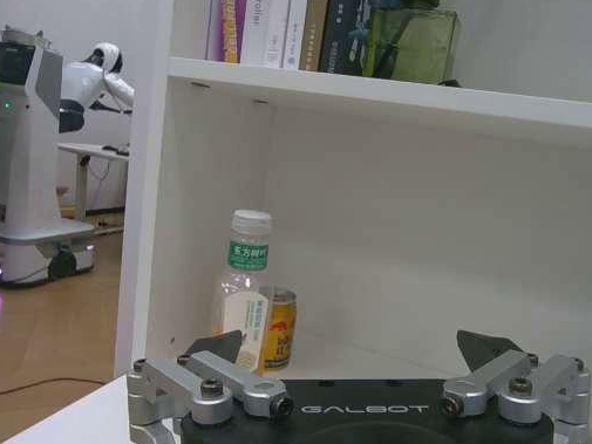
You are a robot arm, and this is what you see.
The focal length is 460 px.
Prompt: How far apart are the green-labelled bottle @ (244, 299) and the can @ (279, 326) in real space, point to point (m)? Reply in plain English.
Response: Close to 0.1 m.

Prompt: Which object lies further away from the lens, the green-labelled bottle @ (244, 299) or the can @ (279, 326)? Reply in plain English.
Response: the can

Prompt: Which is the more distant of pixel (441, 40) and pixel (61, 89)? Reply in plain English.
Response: Pixel (61, 89).

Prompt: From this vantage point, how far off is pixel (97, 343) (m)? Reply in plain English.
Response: About 2.1 m.

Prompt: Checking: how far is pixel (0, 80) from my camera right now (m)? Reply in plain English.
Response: 2.4 m.

